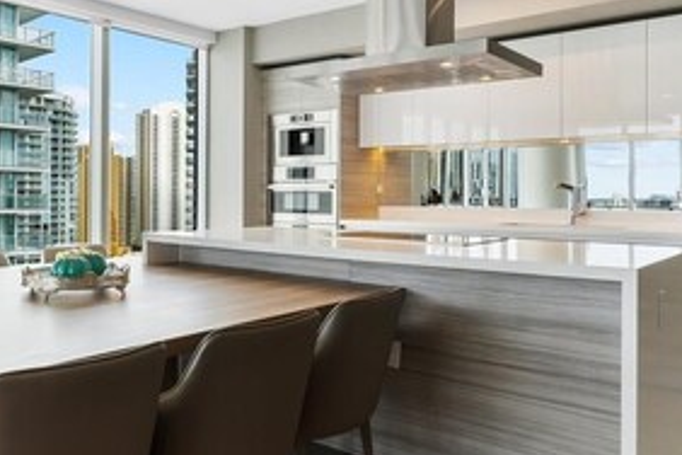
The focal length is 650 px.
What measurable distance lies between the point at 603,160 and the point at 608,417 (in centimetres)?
290

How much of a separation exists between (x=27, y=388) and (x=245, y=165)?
15.8ft

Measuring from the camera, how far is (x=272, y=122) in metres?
5.97

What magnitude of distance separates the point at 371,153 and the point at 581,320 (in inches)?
144

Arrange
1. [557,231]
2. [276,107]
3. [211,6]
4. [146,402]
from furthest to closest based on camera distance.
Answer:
1. [276,107]
2. [211,6]
3. [557,231]
4. [146,402]

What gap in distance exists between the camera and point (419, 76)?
3.39 meters

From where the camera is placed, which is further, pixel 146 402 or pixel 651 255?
pixel 651 255

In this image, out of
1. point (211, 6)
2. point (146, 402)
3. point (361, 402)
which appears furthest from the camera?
point (211, 6)

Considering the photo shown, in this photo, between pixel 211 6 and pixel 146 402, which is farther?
pixel 211 6

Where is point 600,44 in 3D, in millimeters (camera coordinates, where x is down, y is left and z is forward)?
(-1205, -1651, 4505)

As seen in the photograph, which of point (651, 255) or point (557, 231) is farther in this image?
point (557, 231)

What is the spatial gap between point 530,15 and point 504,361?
8.99ft

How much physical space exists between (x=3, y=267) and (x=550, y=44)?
380 cm

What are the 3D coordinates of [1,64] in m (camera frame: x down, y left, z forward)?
(-1.19, 2.47, 4.35)

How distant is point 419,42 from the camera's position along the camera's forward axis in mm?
3137

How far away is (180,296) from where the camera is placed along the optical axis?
2290mm

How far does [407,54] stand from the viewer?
122 inches

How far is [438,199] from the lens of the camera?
5.71 m

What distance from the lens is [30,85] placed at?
178 inches

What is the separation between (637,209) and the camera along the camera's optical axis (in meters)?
4.65

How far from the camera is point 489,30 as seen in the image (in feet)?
15.3

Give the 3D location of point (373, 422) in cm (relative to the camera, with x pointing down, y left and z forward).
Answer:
(82, -11, 283)

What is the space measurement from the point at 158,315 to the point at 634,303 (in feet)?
4.59
